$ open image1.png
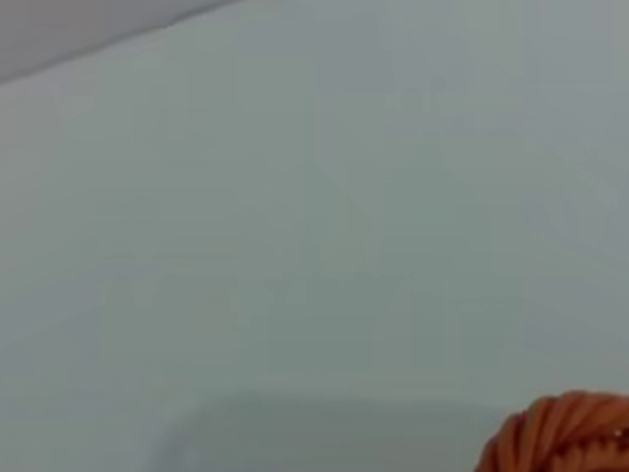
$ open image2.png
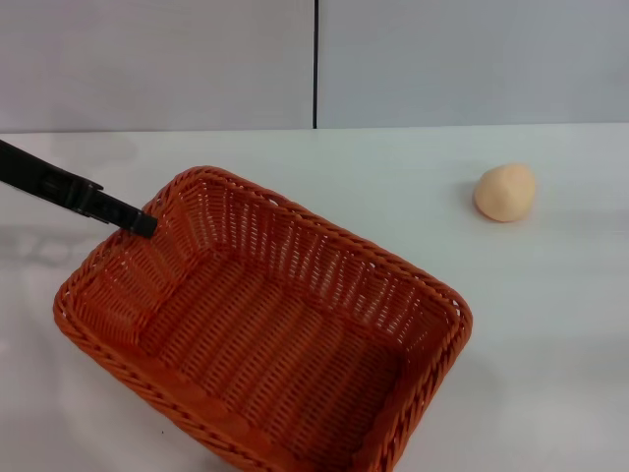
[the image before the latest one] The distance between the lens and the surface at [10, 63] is 12.5 inches.
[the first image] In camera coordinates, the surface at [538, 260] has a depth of 14.8 inches.
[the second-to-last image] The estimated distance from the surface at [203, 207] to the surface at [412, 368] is 2.6 inches.
